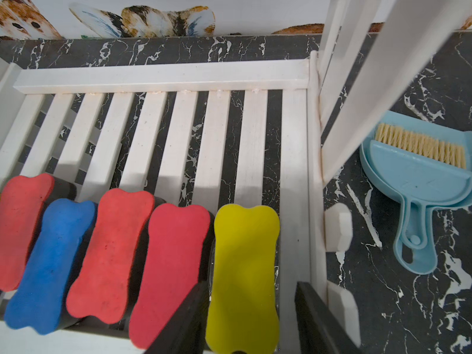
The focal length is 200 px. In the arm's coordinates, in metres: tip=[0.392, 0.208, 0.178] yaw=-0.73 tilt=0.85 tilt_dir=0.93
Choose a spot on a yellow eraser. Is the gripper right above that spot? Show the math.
Yellow eraser: at (242, 326)
Spot straight below the gripper: (255, 289)
Error right in the picture: about -0.007 m
Error up in the picture: about -0.015 m
Picture right, in the arm's axes = (cos(yaw), sin(yaw)) = (cos(-0.73), sin(-0.73)) = (0.745, -0.667)
Picture up, in the arm's axes = (-sin(yaw), cos(yaw)) = (0.667, 0.745)
Move = error right * picture right + error up * picture up = -0.007 * (0.745, -0.667) + (-0.015) * (0.667, 0.745) = (-0.015, -0.007) m
New position = tip + move = (0.392, 0.208) + (-0.015, -0.007) = (0.377, 0.201) m
Length of the move = sqrt((-0.015)^2 + (-0.007)^2) = 0.017 m
Lined up (within 0.02 m)? 0.017 < 0.02, so yes
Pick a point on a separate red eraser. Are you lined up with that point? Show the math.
Separate red eraser: at (181, 231)
Spot straight below the gripper: (255, 289)
Error right in the picture: about -0.044 m
Error up in the picture: about 0.028 m
Picture right, in the arm's axes = (cos(yaw), sin(yaw)) = (cos(-0.73), sin(-0.73)) = (0.745, -0.667)
Picture up, in the arm's axes = (-sin(yaw), cos(yaw)) = (0.667, 0.745)
Move = error right * picture right + error up * picture up = -0.044 * (0.745, -0.667) + 0.028 * (0.667, 0.745) = (-0.014, 0.050) m
New position = tip + move = (0.392, 0.208) + (-0.014, 0.050) = (0.378, 0.258) m
Length of the move = sqrt((-0.014)^2 + 0.050^2) = 0.052 m
Lined up (within 0.02 m)? 0.052 >= 0.02, so no
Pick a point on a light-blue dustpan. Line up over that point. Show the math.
Light-blue dustpan: at (421, 182)
Spot straight below the gripper: (255, 289)
Error right in the picture: about 0.191 m
Error up in the picture: about 0.100 m
Picture right, in the arm's axes = (cos(yaw), sin(yaw)) = (cos(-0.73), sin(-0.73)) = (0.745, -0.667)
Picture up, in the arm's axes = (-sin(yaw), cos(yaw)) = (0.667, 0.745)
Move = error right * picture right + error up * picture up = 0.191 * (0.745, -0.667) + 0.100 * (0.667, 0.745) = (0.209, -0.053) m
New position = tip + move = (0.392, 0.208) + (0.209, -0.053) = (0.601, 0.155) m
Length of the move = sqrt(0.209^2 + (-0.053)^2) = 0.216 m
Lined up before moving (within 0.02 m)? 0.216 >= 0.02, so no
